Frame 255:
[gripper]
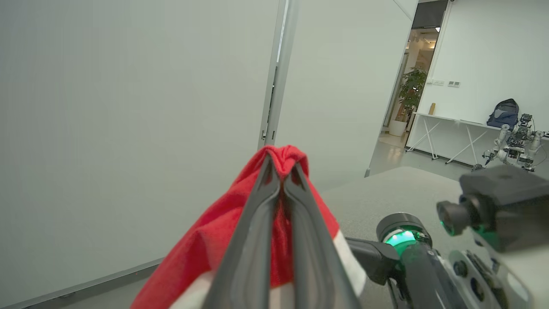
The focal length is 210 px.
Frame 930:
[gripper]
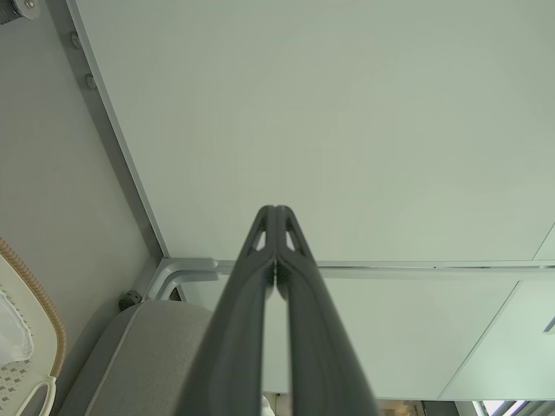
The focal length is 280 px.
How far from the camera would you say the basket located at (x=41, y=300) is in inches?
15.0
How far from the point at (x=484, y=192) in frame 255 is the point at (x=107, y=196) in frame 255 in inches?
28.8
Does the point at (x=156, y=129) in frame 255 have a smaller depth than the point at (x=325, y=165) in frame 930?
yep
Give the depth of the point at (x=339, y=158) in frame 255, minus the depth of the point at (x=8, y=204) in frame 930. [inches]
27.3
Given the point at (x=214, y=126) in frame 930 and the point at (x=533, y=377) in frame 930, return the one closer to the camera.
point at (x=214, y=126) in frame 930
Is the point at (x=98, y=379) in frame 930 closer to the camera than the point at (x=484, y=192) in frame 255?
nope
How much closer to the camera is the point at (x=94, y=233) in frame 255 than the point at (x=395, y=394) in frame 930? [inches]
26.3
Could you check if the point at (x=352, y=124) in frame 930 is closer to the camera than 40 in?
yep
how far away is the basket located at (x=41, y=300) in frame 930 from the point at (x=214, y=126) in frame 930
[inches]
19.7
